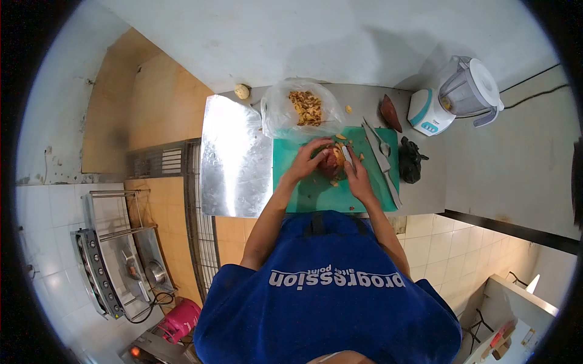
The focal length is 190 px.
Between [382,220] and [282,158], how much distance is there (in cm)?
38.6

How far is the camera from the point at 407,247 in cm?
140.6

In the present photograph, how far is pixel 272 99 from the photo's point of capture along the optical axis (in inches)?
21.03

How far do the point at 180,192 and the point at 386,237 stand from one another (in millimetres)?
1763

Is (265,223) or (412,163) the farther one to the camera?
(412,163)

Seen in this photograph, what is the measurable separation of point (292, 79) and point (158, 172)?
189.4 cm

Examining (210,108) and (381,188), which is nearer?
(381,188)

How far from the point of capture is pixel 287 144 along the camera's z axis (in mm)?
637

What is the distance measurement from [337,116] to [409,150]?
0.887 ft

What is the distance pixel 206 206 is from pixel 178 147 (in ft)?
4.209

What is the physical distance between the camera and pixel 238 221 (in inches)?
60.26

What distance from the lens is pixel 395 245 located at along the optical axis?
0.440 m

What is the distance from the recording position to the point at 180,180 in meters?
1.514

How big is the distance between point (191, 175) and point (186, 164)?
0.430ft

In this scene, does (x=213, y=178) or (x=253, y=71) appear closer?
(x=253, y=71)

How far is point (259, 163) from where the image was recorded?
0.653 metres

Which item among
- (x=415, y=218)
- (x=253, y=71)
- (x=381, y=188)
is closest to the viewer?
(x=253, y=71)

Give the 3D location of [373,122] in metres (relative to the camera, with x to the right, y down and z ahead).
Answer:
(0.264, -0.225, 0.619)

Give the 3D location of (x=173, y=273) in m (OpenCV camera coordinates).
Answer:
(-1.376, 0.956, 1.472)

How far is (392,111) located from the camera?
1.876 ft

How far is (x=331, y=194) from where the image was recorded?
2.056ft

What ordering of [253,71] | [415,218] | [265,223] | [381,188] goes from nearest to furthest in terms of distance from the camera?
[265,223], [253,71], [381,188], [415,218]

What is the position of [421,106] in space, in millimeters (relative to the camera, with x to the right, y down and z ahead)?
(428, -278, 519)
